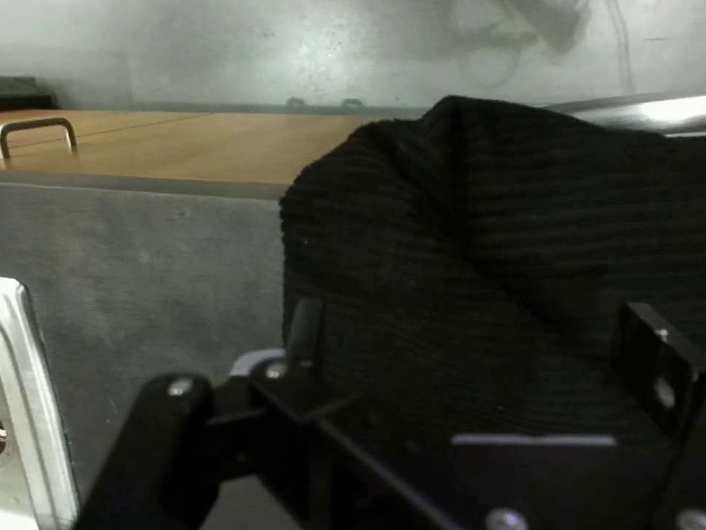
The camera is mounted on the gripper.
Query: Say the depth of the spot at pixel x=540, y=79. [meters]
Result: 1.016 meters
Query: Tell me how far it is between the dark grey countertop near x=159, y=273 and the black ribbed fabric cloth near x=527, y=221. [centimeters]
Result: 20.6 centimeters
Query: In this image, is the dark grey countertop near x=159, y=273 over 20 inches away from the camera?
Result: no
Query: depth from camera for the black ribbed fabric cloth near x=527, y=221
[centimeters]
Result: 24.2 centimeters
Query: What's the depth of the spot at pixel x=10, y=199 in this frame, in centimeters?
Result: 32.9 centimeters
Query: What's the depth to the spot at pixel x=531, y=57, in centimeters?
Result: 100.9 centimeters
